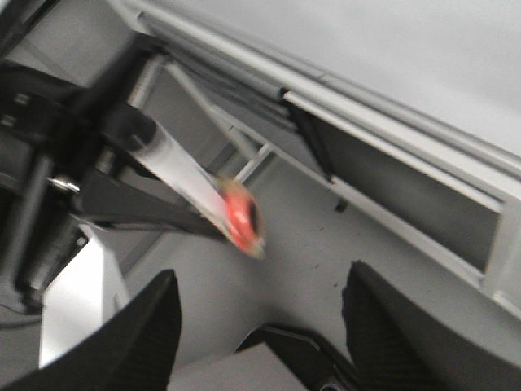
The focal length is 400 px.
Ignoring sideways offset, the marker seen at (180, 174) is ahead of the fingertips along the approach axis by 80 mm.
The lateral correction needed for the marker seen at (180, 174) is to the left.
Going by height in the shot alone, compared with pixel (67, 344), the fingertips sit higher.
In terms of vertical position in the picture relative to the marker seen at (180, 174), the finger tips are further down.
